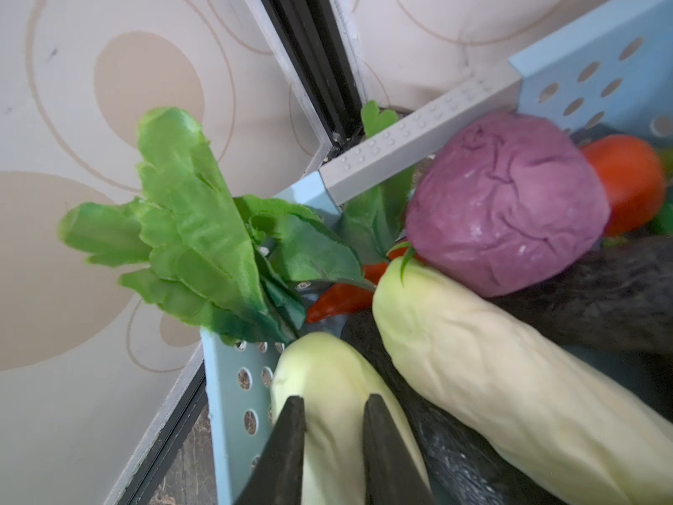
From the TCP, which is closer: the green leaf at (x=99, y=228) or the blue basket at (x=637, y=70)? the green leaf
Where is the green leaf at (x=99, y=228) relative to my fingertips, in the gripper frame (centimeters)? 8.0 cm left, 5.1 cm up, 3.1 cm forward
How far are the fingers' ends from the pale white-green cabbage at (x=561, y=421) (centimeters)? about 6.4 cm
